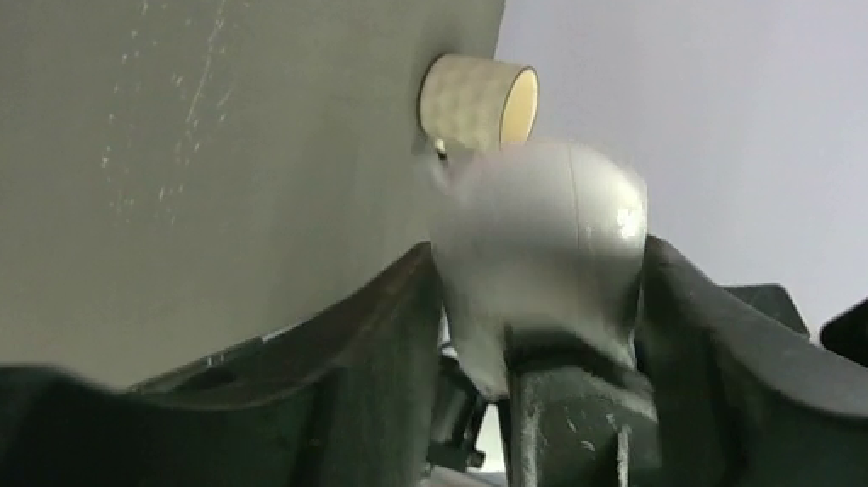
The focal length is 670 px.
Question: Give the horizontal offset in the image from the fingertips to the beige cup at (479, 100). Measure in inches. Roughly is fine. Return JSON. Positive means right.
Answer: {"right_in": -2}

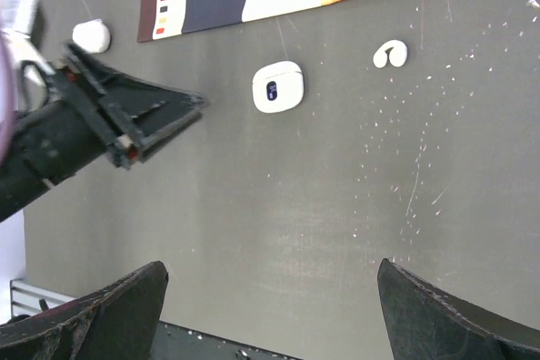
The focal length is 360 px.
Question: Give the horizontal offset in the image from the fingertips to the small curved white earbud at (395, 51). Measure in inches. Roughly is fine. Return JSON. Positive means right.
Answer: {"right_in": 4}

